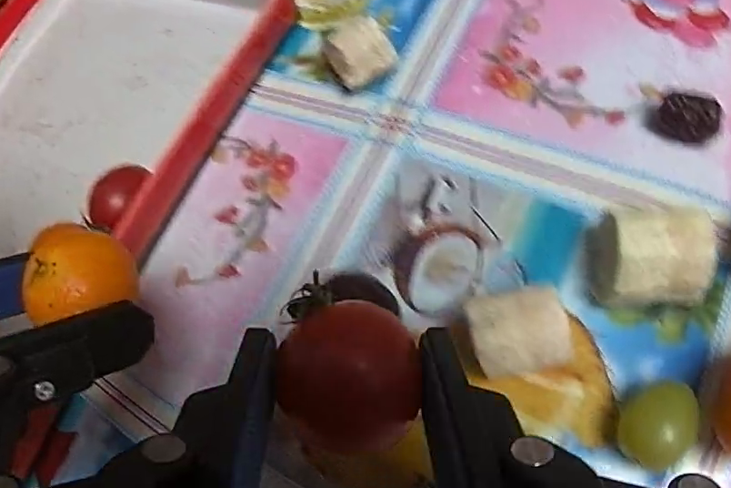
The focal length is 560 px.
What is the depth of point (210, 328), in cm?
19.7
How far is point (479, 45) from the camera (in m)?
0.218
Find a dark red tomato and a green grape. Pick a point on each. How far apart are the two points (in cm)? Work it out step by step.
Dark red tomato: pixel (347, 376), depth ≈ 10.3 cm
Green grape: pixel (659, 421), depth ≈ 12.2 cm
Offset across the image ≈ 8.6 cm
Depth offset = 12.2 - 10.3 = 1.9 cm
Straight-line distance = √(offset across the image² + depth offset²) = √(8.6² + 1.9²) = 8.8 cm
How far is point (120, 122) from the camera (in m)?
0.254
